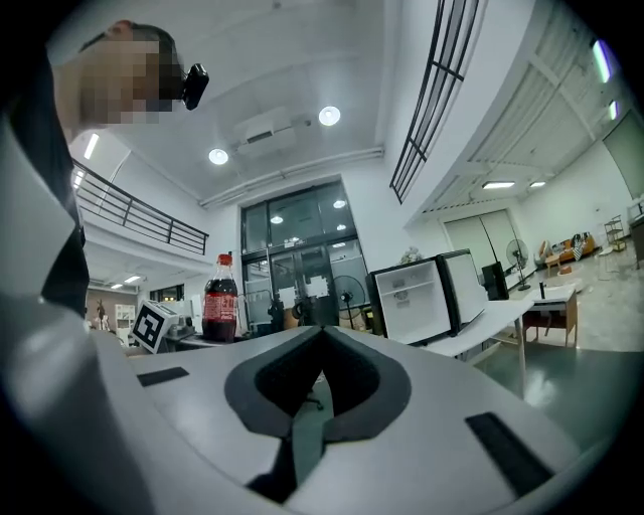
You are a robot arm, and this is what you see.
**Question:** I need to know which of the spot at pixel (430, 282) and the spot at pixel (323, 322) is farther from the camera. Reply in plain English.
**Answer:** Comparing how far the spot at pixel (430, 282) and the spot at pixel (323, 322) are from the camera, the farther is the spot at pixel (323, 322).

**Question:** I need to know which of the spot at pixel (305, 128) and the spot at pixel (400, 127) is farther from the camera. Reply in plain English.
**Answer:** Seen from the camera, of the spot at pixel (305, 128) and the spot at pixel (400, 127) the further one is the spot at pixel (305, 128).

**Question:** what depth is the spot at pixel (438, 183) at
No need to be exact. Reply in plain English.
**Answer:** In camera coordinates, the spot at pixel (438, 183) has a depth of 7 feet.

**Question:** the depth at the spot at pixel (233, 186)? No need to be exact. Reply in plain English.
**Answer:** Judging by eye, the spot at pixel (233, 186) is 15 feet from the camera.

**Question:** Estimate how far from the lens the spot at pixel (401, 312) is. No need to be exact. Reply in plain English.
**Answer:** Measured from the camera, the spot at pixel (401, 312) is 3 feet away.

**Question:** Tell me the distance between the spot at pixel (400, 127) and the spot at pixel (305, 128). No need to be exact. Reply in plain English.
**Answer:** The straight-line distance between the spot at pixel (400, 127) and the spot at pixel (305, 128) is 8 feet.

